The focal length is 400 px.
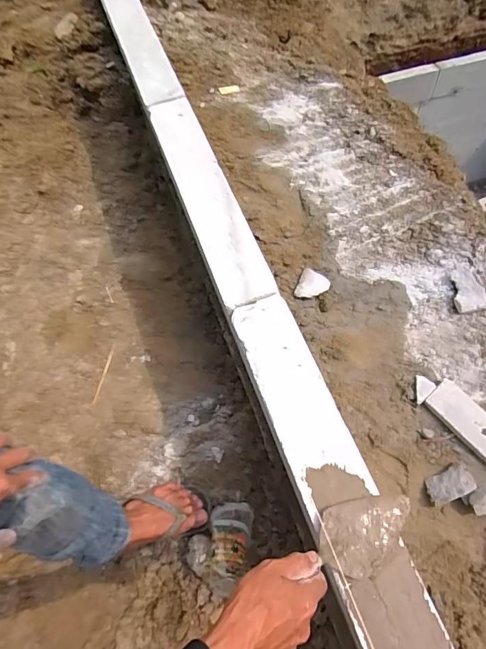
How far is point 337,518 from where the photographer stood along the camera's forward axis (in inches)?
20.38

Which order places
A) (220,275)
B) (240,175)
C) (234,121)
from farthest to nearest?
(234,121)
(240,175)
(220,275)

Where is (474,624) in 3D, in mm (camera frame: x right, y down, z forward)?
(387, 496, 641)

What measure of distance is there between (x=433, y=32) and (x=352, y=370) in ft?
5.979

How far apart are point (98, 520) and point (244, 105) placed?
45.30 inches

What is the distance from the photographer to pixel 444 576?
0.670m

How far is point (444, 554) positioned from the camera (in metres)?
0.680

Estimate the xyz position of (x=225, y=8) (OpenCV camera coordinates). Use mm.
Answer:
(-61, -1239, 1566)

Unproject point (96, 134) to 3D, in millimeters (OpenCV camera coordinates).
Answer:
(-463, -616, 1364)

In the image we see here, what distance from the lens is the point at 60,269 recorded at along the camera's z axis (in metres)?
1.194

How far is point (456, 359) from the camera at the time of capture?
820mm

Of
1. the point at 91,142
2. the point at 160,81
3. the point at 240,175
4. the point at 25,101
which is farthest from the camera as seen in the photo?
the point at 25,101

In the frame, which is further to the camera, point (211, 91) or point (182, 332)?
point (211, 91)

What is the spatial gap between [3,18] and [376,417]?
207.9cm

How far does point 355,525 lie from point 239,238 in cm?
49.5

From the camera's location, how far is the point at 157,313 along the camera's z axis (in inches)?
43.71

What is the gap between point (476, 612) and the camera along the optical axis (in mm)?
648

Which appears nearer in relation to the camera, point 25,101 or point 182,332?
point 182,332

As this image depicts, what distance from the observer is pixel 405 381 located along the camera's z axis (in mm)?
813

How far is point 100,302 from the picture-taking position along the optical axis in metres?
1.134

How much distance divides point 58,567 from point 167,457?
1.112ft

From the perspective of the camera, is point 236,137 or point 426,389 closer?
point 426,389

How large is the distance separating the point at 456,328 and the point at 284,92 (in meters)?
0.924
